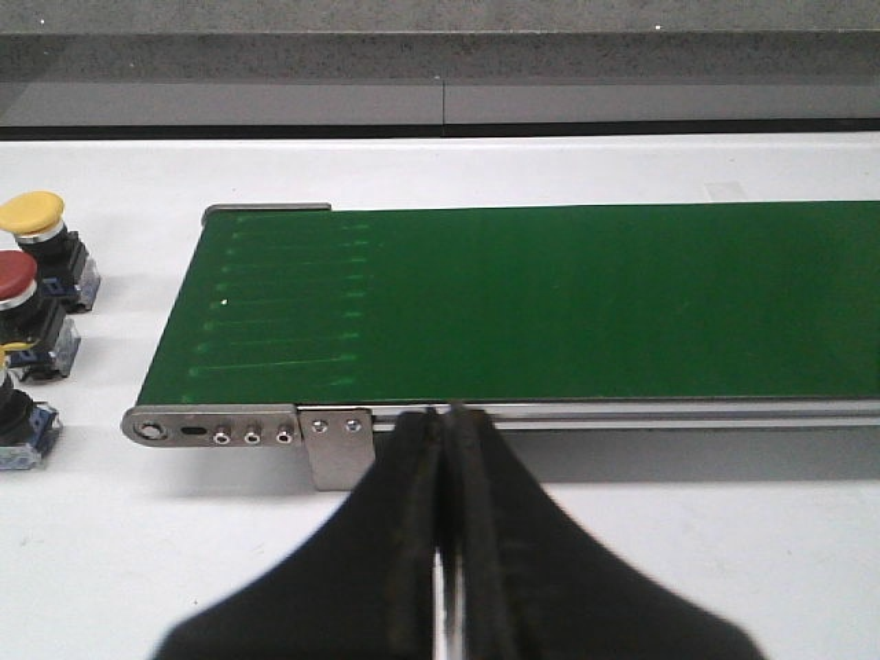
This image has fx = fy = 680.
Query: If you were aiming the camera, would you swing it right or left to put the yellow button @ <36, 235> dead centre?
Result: Left.
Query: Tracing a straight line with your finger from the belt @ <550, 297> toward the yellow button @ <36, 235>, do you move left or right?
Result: Left.
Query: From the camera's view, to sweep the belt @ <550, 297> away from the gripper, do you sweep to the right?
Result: Yes.
